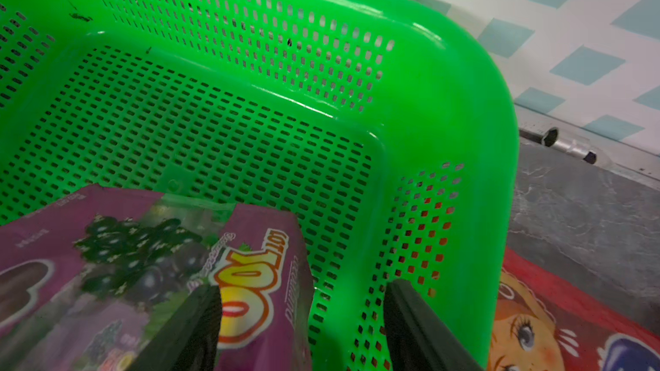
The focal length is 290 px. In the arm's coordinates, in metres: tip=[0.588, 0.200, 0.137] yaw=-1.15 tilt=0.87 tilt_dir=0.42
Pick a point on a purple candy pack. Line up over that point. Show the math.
Purple candy pack: pixel (73, 284)
Spot straight below the gripper: (304, 299)
Error right in the picture ≈ -0.088 m
Error up in the picture ≈ 0.006 m
Picture right, in the arm's axes = (cos(yaw), sin(yaw)) = (cos(-1.15), sin(-1.15)) = (0.408, -0.913)
Picture up, in the arm's axes = (-sin(yaw), cos(yaw)) = (0.913, 0.408)
Move = error right · picture right + error up · picture up = -0.088 · (0.408, -0.913) + 0.006 · (0.913, 0.408) = (-0.030, 0.083) m
Target = tip + move = (0.588, 0.200) + (-0.030, 0.083) = (0.558, 0.283) m
Distance to move = √((-0.030)² + 0.083²) = 0.088 m
Already lined up (within 0.02 m)? 0.088 ≥ 0.02, so no
